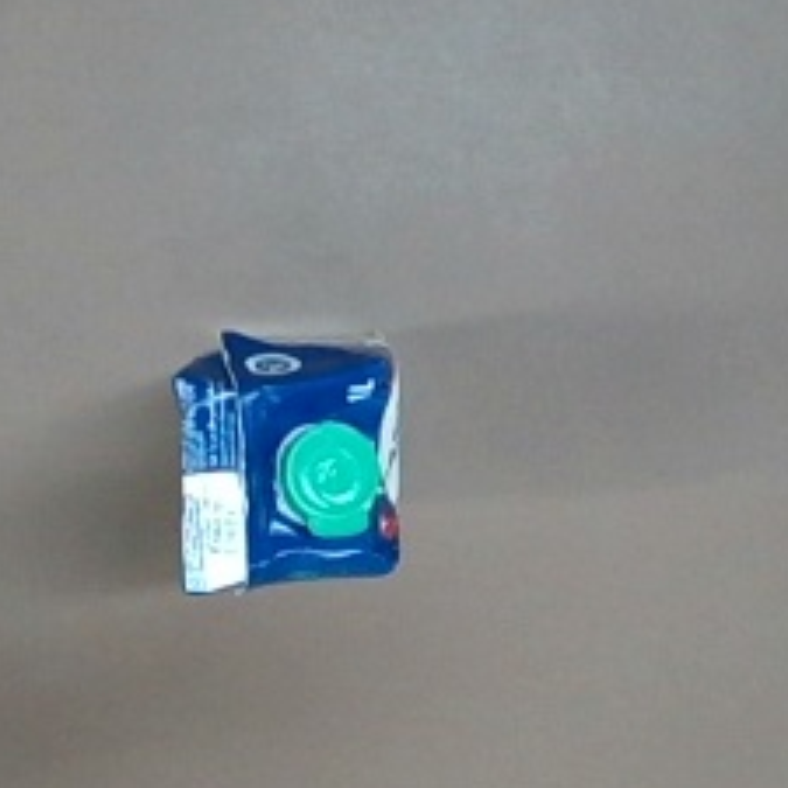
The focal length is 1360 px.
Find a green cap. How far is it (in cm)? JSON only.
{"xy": [323, 464], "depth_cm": 42.3}
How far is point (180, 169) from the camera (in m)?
0.607
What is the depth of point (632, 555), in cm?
62.6
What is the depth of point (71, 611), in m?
0.626
